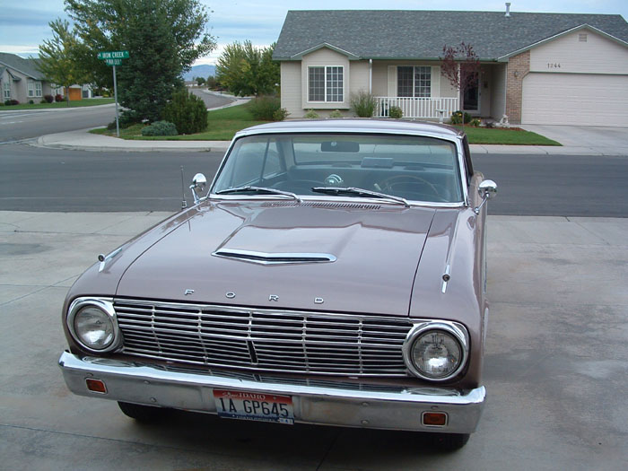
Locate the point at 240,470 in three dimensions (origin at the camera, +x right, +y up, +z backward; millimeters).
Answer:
(-383, -1231, -3611)

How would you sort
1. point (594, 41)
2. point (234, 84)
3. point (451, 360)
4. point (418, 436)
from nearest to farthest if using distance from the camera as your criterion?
point (451, 360) → point (418, 436) → point (594, 41) → point (234, 84)

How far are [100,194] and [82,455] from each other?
32.0 ft

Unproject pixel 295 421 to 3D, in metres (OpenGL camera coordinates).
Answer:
(-0.09, -0.88, -3.25)

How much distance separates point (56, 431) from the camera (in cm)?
409

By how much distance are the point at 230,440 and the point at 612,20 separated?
3351 centimetres

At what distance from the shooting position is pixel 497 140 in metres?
22.9

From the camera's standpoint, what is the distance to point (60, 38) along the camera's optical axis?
67.6m

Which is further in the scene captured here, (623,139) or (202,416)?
(623,139)

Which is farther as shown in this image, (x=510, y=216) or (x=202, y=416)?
(x=510, y=216)

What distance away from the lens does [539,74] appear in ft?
95.6

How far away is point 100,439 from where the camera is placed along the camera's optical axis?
398 cm

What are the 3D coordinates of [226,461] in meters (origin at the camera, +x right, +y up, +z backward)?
(-0.47, -1.22, -3.71)

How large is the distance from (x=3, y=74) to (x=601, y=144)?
212 ft

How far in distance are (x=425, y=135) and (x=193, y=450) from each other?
2668 mm

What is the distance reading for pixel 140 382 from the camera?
3.38 m

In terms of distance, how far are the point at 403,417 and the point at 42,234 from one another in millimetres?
7589

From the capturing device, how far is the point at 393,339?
3.15m

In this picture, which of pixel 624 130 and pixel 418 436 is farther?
pixel 624 130

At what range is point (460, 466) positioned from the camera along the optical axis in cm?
366

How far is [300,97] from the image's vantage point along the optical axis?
30594mm

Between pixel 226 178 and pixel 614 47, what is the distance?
28.0 meters

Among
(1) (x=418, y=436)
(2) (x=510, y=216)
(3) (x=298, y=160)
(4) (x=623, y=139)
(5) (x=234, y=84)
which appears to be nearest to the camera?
(1) (x=418, y=436)
